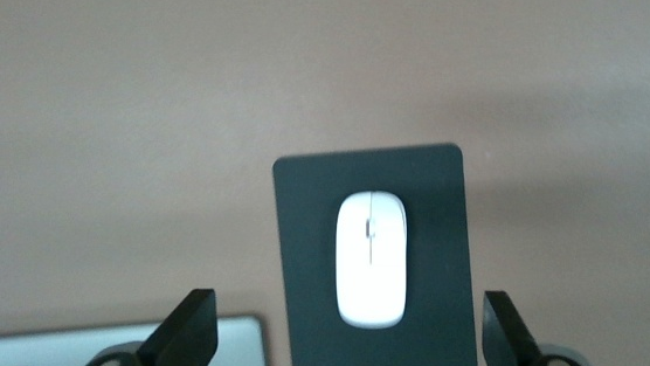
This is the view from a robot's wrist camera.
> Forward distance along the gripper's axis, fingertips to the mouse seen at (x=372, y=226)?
19.6 centimetres in the pointing direction.
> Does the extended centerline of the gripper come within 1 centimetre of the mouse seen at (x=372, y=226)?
no
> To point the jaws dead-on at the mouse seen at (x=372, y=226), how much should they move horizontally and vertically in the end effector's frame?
Move 0.6 centimetres to the right and 2.1 centimetres down.
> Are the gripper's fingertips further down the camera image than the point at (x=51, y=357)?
No.
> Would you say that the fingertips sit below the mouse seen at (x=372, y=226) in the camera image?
Yes.
